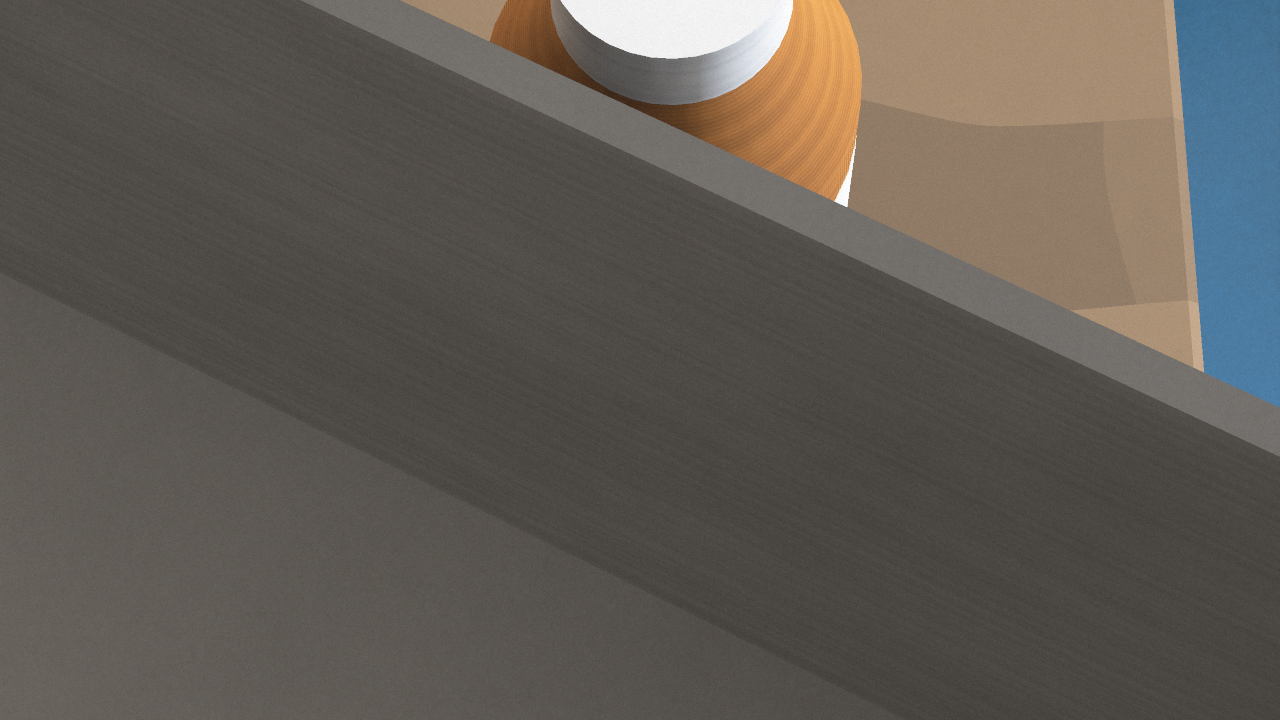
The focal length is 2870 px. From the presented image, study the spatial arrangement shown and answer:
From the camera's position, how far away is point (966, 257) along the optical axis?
45.9 cm

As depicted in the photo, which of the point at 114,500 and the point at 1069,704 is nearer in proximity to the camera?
the point at 1069,704

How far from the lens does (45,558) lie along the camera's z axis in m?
0.44

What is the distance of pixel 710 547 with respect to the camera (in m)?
0.40

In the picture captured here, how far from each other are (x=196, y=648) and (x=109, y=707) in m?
0.02

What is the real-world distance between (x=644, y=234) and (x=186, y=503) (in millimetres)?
165

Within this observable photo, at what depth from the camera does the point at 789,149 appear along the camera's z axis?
1.192 ft

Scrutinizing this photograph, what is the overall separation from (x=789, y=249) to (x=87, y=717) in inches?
7.51

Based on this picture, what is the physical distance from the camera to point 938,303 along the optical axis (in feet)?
0.91

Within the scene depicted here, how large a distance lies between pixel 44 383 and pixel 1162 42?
18.9 centimetres

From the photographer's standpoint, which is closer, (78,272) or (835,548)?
(835,548)

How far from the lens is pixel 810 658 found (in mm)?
426

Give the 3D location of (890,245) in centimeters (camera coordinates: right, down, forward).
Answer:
(2.4, -1.1, 27.7)

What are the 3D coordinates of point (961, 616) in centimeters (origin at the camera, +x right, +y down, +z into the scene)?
(4.1, 3.3, 36.8)

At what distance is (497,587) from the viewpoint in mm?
439

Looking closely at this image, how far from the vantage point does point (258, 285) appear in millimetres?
390

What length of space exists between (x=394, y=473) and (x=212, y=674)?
0.04 metres

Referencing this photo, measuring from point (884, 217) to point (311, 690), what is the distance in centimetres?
11.8

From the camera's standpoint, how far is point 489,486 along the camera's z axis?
42.7 centimetres

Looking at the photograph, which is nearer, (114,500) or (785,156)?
(785,156)

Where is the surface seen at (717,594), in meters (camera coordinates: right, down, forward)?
(0.011, 0.034, 0.419)
